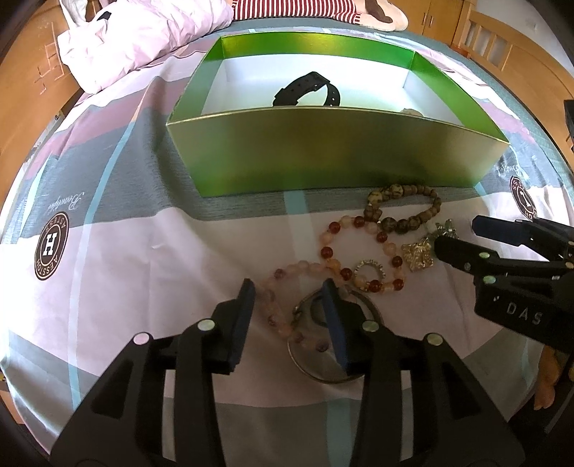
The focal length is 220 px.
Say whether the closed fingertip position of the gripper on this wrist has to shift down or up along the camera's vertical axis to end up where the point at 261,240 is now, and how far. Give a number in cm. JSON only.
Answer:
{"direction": "up", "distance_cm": 2.7}

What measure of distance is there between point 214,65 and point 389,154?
194 mm

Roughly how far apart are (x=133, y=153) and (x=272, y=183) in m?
0.165

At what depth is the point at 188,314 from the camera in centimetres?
11.9

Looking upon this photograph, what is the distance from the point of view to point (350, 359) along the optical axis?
0.210 ft

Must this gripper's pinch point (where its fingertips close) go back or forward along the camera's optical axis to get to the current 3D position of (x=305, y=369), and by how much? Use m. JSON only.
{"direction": "back", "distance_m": 0.025}

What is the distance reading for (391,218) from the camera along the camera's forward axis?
146mm

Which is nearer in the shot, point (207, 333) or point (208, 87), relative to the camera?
point (207, 333)

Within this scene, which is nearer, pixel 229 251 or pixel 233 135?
pixel 233 135

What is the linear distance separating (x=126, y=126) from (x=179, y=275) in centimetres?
23.2

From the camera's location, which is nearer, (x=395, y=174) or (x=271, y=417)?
(x=271, y=417)

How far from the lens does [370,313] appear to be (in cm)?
12.1

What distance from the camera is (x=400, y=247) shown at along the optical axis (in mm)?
142

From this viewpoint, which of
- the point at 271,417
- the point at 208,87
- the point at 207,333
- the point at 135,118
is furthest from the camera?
the point at 135,118

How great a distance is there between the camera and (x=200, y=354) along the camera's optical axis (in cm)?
6.1

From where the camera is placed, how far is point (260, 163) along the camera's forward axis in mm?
132

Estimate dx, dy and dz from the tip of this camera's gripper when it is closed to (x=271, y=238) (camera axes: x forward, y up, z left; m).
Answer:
(0.013, 0.028, 0.010)

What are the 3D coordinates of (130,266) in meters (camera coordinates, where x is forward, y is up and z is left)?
(0.131, -0.027, 0.115)

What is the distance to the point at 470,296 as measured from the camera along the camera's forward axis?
0.122 m

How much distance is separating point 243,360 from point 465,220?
211 millimetres

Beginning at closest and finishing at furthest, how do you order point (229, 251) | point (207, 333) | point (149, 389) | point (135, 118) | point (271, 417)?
point (149, 389) → point (207, 333) → point (271, 417) → point (229, 251) → point (135, 118)

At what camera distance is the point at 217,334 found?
0.073 m

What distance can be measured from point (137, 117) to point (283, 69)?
0.665 feet

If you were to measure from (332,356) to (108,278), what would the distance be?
16.7 cm

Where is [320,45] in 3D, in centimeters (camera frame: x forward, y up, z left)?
(20.7, 23.2, -4.2)

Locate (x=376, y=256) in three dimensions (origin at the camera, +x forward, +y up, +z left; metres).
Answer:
(0.139, -0.018, -0.060)

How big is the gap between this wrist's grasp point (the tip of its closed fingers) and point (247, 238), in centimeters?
4.0
